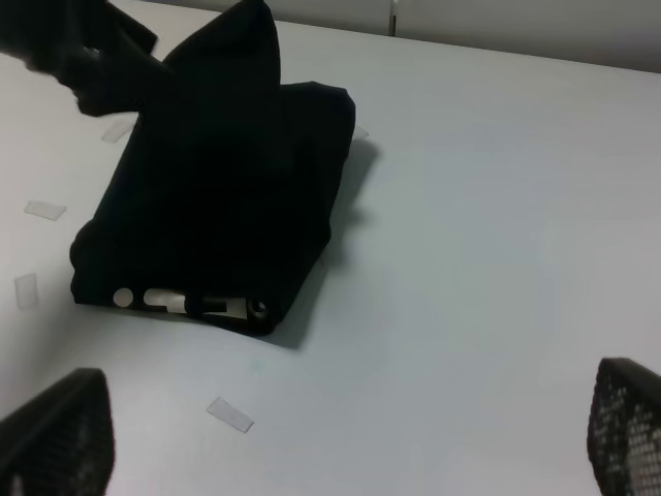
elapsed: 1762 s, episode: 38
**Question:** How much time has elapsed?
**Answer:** 1762 s

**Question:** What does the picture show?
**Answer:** A wrist camera view of black folded fabric on a white table, with a dark shape reaching in from the upper left.

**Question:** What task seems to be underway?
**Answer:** Folding black fabric

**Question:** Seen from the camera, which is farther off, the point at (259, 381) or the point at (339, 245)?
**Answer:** The point at (339, 245)

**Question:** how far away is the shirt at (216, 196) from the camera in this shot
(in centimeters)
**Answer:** 46.3cm

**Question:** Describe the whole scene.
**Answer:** A piece of black fabric, partly folded, lies on a plain white table with several small pieces of tape stuck to it. A dark, blurry shape reaches in at the upper left over the fabric. Dark gripper tips show at the lower left and right edges.

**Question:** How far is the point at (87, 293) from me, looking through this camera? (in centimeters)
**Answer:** 44.3cm

